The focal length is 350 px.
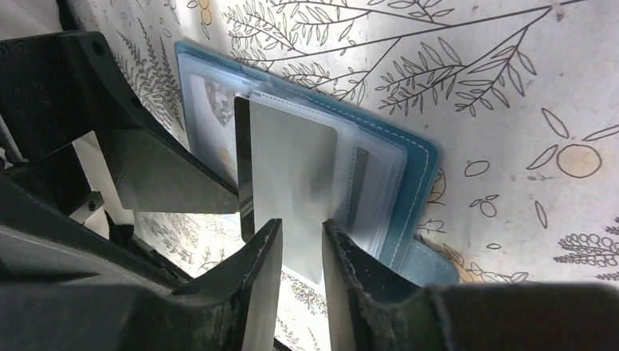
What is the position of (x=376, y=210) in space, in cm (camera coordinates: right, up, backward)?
(2.5, -1.3, -12.9)

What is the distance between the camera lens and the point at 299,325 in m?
0.23

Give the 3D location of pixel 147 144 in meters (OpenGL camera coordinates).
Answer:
(-0.087, 0.016, -0.183)

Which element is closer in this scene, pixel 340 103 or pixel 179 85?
pixel 340 103

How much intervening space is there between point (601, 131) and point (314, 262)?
12.0 cm

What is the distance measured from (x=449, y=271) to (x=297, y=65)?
10.0 cm

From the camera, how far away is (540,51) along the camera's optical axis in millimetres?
87

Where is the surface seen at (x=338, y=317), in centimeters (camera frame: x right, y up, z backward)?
(0.7, -3.5, -8.5)

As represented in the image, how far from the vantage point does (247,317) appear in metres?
0.07

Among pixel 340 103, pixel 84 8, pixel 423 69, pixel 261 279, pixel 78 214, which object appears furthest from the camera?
pixel 84 8

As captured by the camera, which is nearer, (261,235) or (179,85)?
(261,235)

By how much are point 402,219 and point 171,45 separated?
0.565 ft

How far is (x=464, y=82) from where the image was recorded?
102 mm

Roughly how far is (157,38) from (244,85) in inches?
3.84

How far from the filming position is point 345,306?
0.235 ft

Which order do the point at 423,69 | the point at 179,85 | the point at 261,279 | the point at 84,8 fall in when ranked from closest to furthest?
1. the point at 261,279
2. the point at 423,69
3. the point at 179,85
4. the point at 84,8

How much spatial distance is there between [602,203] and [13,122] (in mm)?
212

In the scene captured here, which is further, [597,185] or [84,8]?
[84,8]

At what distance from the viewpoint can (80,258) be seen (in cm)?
11.7

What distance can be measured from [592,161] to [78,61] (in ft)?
0.69

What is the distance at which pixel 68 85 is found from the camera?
6.74 inches

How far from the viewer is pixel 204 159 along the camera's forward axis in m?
0.21

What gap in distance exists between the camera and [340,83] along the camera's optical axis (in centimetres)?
13.2
